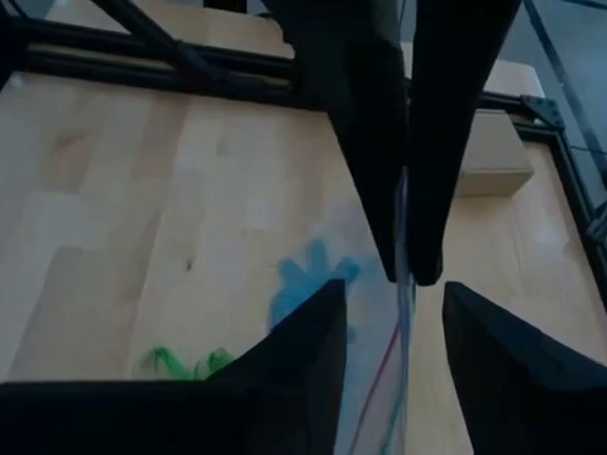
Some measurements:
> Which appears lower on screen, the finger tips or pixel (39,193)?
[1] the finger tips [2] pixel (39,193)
[1] the finger tips
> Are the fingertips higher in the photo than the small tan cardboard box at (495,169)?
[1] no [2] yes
[1] no
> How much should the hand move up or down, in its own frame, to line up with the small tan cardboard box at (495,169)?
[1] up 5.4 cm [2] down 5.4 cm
[2] down 5.4 cm
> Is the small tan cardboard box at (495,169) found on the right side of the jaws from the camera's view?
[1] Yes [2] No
[1] Yes
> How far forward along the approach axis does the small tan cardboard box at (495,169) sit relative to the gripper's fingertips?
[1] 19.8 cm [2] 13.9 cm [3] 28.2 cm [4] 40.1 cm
[4] 40.1 cm
